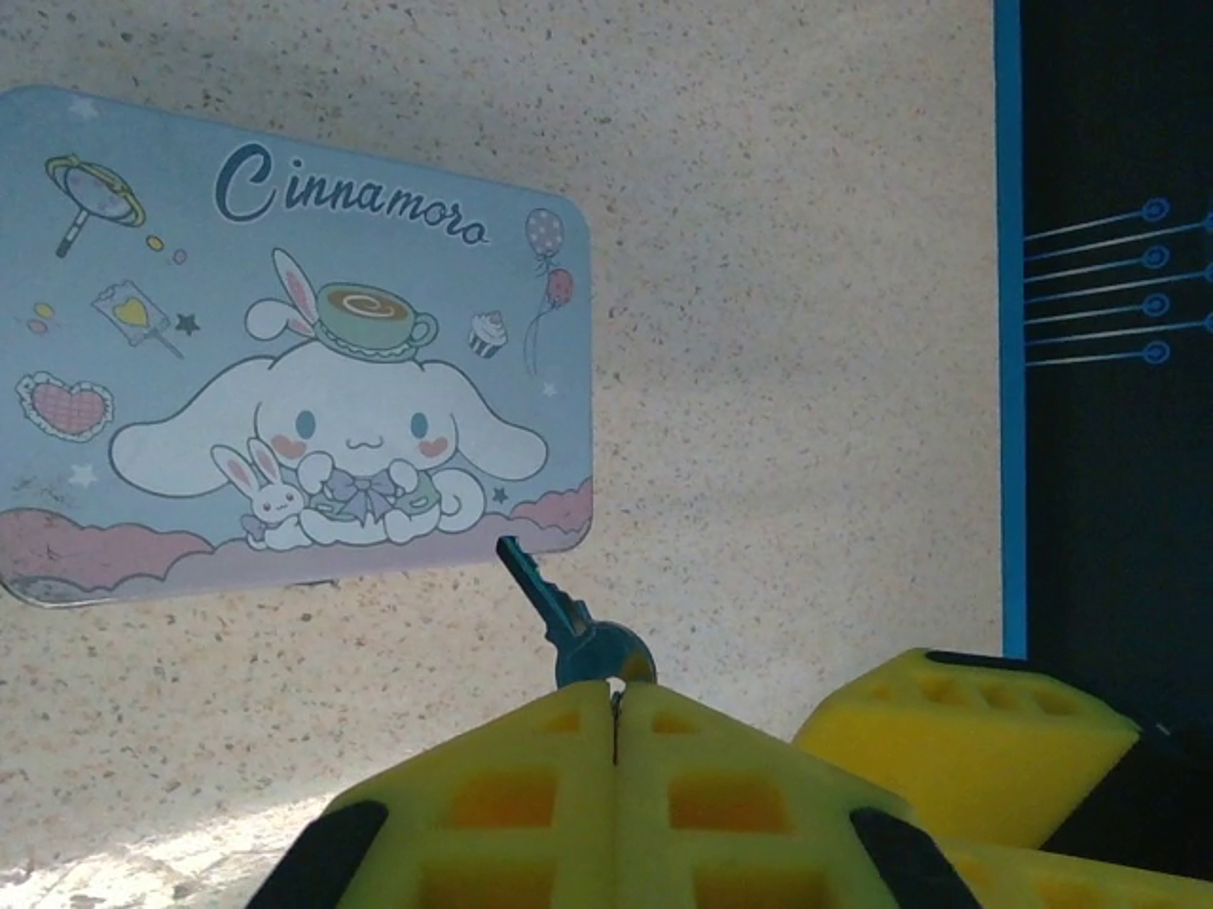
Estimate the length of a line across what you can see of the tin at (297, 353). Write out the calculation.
True size ≈ 12.8 cm
Edge pixels: (297, 141), (297, 582)
Apparent size = 582 - 141 = 441 px
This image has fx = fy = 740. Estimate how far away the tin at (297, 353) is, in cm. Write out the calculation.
Distance = focal length * true size / apparent size = 740 * 12.8 / 441 = 21.5 cm
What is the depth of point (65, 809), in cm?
24.1
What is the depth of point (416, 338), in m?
0.233
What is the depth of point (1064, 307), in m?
0.618
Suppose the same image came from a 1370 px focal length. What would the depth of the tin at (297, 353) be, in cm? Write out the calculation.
Distance = focal length * true size / apparent size = 1370 * 12.8 / 441 = 39.8 cm
